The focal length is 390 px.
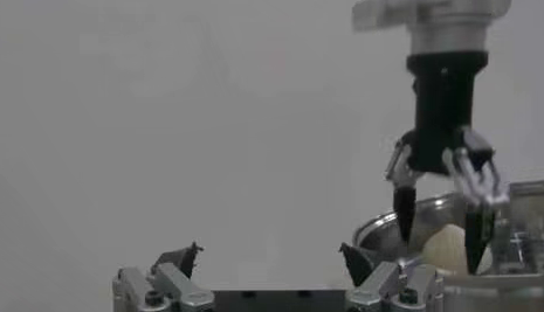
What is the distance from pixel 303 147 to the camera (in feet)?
2.303

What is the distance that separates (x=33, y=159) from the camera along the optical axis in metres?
0.632

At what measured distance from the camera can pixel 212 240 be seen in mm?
692

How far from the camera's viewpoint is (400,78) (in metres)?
0.716

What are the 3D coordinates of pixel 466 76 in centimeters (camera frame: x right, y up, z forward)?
(16.5, 6.8, 33.8)

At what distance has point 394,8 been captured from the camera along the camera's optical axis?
0.348 m

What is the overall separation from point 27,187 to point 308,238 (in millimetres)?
504

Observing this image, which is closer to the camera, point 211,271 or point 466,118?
point 466,118

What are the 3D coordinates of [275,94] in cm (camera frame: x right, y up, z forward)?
(0.5, 10.9, 68.8)

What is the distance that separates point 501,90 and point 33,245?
896 millimetres

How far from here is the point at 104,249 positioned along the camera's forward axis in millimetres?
664

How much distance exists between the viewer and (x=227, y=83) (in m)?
0.674

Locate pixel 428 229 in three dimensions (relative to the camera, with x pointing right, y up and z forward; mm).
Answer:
(206, -97, 516)

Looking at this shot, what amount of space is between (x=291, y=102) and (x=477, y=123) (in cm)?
35.5

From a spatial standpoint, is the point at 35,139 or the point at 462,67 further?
the point at 35,139

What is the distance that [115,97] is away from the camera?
25.44 inches

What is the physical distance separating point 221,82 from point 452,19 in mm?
420

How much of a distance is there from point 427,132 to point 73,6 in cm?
59.0

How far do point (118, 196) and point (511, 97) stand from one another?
74.6 centimetres

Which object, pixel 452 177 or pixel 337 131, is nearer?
pixel 452 177

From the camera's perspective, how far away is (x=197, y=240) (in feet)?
2.257
